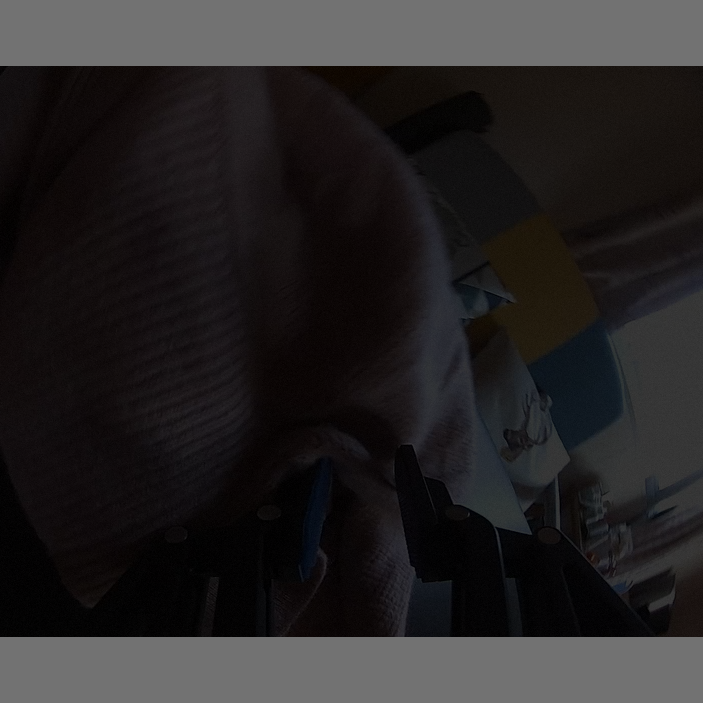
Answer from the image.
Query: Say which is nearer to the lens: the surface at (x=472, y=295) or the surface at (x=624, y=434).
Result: I'd say the surface at (x=472, y=295).
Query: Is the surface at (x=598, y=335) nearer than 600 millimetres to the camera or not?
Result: No
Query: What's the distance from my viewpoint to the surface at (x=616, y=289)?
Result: That's 752 millimetres.
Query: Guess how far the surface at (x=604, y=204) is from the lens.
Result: Somewhere near 759 millimetres.
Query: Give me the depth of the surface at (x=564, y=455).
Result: I'd estimate 728 millimetres.
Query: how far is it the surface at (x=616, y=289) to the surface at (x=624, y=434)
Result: It's about 684 millimetres.
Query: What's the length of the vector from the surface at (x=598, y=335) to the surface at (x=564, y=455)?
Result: Straight line: 386 millimetres.
